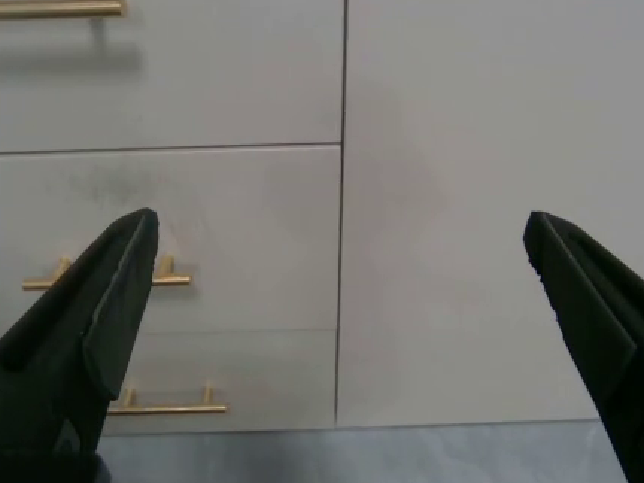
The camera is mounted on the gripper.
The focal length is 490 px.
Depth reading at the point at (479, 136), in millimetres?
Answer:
366 mm
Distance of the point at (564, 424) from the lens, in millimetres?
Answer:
749 mm
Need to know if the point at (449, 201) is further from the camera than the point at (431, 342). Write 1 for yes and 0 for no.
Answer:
0
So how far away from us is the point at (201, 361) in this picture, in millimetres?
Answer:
554 mm
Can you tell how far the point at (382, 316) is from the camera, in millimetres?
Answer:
515 mm
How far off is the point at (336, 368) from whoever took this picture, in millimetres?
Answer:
581 mm
